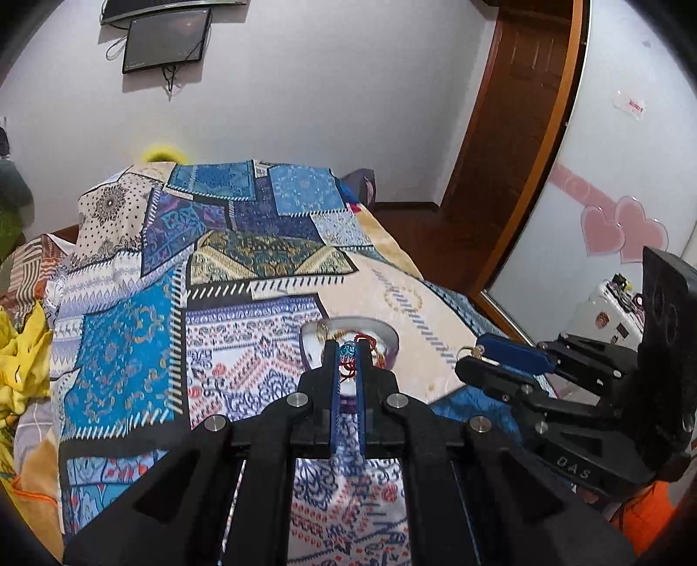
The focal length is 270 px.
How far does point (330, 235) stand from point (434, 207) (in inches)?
72.98

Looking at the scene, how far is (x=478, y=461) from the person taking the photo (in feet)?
0.171

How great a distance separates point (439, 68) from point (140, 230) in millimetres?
1944

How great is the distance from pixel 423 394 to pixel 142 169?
2.521 feet

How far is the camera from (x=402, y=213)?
81.67 inches

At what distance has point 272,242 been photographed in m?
0.393

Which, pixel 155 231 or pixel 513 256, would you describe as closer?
pixel 155 231

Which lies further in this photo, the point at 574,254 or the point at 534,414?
the point at 574,254

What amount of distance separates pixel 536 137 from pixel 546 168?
28.57 inches

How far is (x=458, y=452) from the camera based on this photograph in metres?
0.062

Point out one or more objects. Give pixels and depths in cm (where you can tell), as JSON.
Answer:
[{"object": "blue bead", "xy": [347, 348]}, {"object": "tin", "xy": [388, 338], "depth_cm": 26.4}, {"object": "ring", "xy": [465, 349]}]

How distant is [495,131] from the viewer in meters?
1.497

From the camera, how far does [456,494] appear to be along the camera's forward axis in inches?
1.65

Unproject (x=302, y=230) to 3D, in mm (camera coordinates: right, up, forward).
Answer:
(-112, 122, 630)

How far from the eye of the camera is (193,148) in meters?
1.057

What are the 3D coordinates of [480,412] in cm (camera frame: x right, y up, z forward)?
(13.1, -13.0, 22.0)

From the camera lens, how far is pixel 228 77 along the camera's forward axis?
2.956 feet

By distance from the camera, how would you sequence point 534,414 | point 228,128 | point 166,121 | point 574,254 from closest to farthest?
point 534,414 < point 574,254 < point 166,121 < point 228,128
